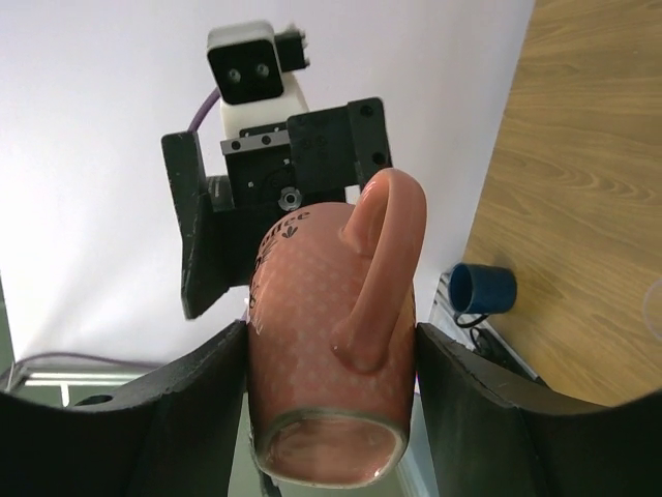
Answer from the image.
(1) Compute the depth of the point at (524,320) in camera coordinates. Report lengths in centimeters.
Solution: 65.4
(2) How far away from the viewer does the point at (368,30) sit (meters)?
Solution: 0.708
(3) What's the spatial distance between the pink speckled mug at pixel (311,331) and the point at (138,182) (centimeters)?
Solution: 71.5
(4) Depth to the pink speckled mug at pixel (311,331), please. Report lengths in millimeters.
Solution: 125
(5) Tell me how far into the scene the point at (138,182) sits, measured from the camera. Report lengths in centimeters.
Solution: 72.7
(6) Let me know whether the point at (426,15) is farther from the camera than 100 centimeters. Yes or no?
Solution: No.
